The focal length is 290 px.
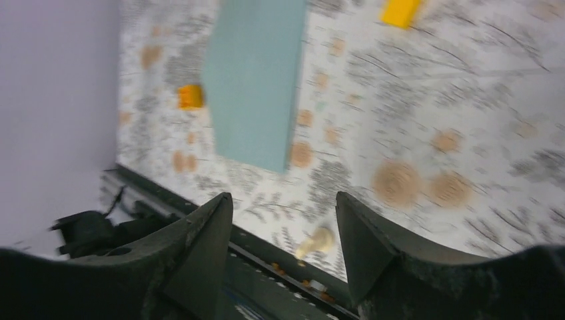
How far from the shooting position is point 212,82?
0.409 metres

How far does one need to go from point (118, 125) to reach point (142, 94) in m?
0.134

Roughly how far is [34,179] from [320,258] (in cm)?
66.7

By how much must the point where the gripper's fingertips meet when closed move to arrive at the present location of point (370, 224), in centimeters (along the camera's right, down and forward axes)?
(3.0, 0.2, -5.1)

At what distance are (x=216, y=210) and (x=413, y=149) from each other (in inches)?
7.30

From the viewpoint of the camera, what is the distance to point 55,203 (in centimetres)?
66.1

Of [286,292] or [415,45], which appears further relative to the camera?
[286,292]

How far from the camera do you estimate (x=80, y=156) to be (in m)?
0.677

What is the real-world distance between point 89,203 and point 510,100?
839 mm

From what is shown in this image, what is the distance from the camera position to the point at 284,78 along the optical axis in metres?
0.325

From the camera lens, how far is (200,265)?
9.6 cm

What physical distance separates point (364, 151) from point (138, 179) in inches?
19.39

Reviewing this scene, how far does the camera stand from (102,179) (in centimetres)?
71.9

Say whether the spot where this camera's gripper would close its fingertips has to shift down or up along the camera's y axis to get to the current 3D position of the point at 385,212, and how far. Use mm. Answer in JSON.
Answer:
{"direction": "down", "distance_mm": 26}

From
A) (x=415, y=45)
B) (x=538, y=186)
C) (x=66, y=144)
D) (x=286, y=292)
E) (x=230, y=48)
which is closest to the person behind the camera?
(x=538, y=186)

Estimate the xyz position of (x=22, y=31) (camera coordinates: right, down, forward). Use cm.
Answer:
(-51.3, -25.7, 55.9)

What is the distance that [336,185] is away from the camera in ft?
0.947

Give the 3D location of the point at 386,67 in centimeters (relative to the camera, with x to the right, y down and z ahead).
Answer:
(8.9, -8.4, 25.1)

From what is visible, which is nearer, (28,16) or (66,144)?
(28,16)

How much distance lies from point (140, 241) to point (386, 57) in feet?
0.789

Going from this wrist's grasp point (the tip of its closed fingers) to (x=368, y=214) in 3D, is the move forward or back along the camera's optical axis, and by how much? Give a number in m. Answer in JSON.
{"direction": "back", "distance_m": 0.040}

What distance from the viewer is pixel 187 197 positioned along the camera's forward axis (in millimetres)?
468

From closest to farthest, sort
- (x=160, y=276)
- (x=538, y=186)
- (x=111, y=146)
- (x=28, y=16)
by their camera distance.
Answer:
(x=160, y=276)
(x=538, y=186)
(x=28, y=16)
(x=111, y=146)

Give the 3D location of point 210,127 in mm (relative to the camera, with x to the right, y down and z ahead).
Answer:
(-108, -52, 417)

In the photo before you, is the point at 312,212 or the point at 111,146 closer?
the point at 312,212

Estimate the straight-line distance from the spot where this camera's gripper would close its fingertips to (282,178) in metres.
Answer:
0.185

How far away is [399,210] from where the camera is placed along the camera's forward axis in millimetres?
250
